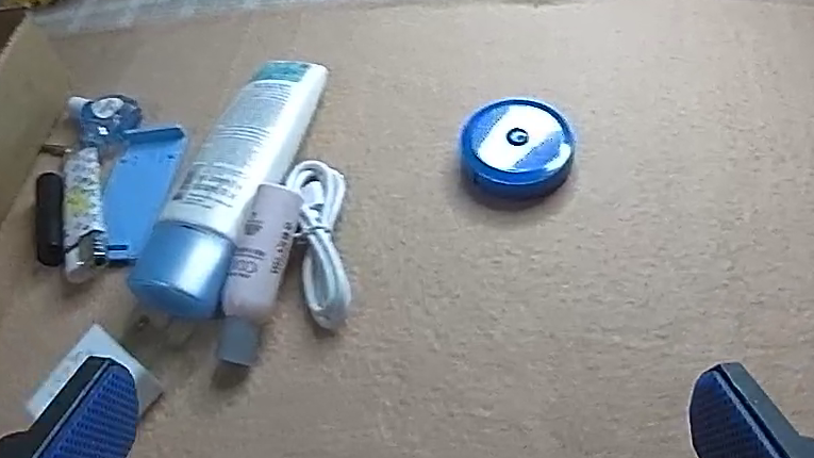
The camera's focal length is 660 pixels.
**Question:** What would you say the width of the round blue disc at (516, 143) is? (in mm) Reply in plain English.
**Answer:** The real width of the round blue disc at (516, 143) is roughly 49 mm.

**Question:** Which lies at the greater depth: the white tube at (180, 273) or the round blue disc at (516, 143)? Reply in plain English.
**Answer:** Of the white tube at (180, 273) and the round blue disc at (516, 143), the more remote from the camera is the round blue disc.

